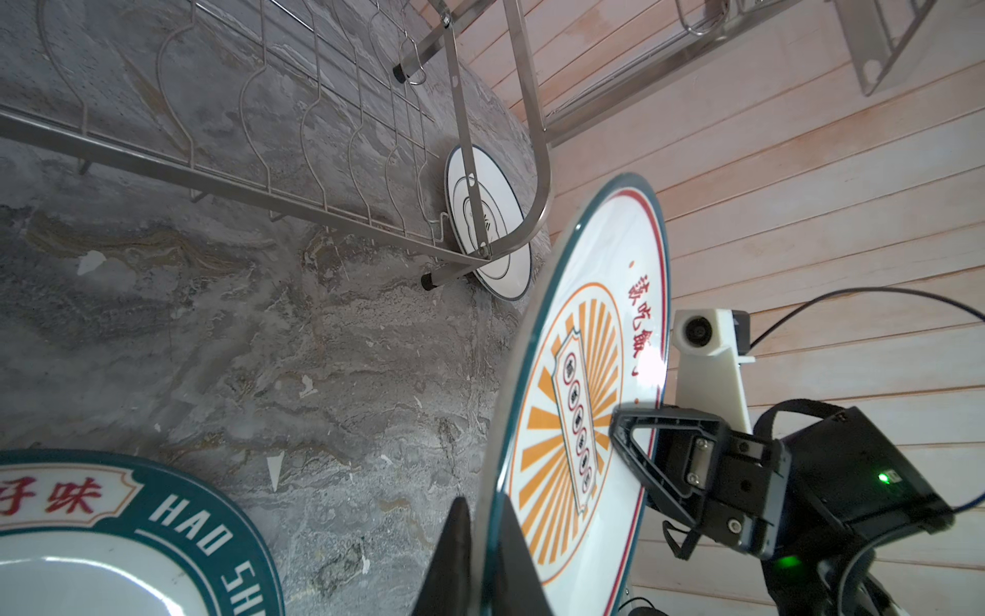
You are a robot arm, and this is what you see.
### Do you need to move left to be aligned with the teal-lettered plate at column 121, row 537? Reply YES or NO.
YES

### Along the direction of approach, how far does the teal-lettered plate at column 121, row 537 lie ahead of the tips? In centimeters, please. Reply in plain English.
For the fingertips to be even with the teal-lettered plate at column 121, row 537, the arm must advance 3.2 cm.

